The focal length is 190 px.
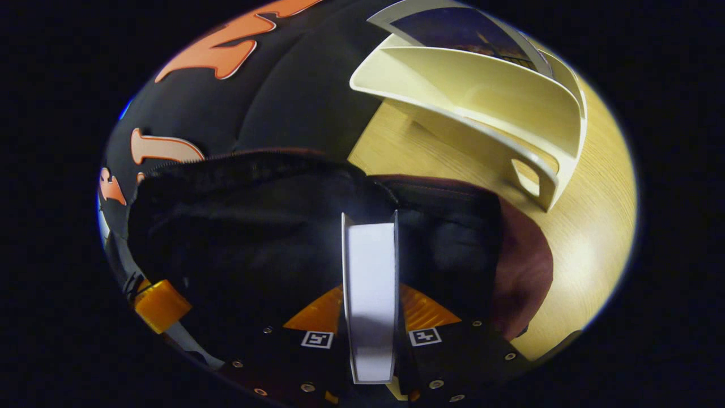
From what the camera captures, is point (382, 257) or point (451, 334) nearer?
point (451, 334)

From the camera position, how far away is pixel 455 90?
0.619 feet

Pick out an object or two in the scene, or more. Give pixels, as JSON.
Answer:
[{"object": "bookshelf", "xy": [487, 113]}, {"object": "book", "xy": [371, 255]}]

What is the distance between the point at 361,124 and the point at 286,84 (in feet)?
0.759

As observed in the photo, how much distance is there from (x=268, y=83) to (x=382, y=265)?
40.2 cm

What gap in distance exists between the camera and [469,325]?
0.200 ft

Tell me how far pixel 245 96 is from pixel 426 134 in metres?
0.371

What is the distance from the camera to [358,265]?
0.367 ft

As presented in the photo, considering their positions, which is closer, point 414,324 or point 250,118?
point 414,324

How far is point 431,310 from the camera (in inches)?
3.60

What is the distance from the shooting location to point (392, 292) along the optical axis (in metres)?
0.103

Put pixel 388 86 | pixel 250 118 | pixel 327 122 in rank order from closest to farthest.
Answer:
pixel 388 86, pixel 250 118, pixel 327 122

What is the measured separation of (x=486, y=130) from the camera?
0.083m

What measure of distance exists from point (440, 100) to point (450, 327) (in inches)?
12.27

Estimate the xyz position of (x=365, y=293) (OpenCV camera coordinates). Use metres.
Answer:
(0.001, 0.061, 0.104)

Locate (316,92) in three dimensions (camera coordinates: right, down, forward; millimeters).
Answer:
(-102, -284, 307)

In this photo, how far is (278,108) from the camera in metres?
0.297

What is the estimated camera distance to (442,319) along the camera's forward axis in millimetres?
78
